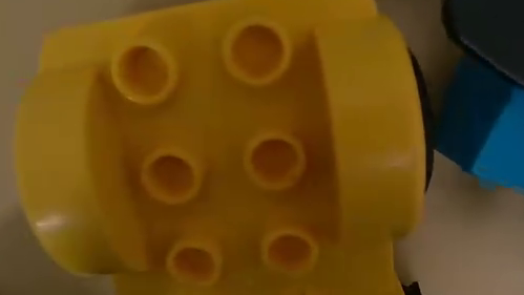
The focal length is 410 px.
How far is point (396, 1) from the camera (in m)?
0.08
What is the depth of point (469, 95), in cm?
8.2
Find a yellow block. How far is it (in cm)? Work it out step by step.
Pixel: (224, 172)
Opposite edges: (23, 207), (423, 201)
Apparent size = √((423 − 23)² + (207 − 201)²) = 400 px
Actual size ≈ 5.5 cm
Depth = focal length × actual size / apparent size = 410 × 5.5 / 400 = 5.6 cm
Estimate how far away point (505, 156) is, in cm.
7.7
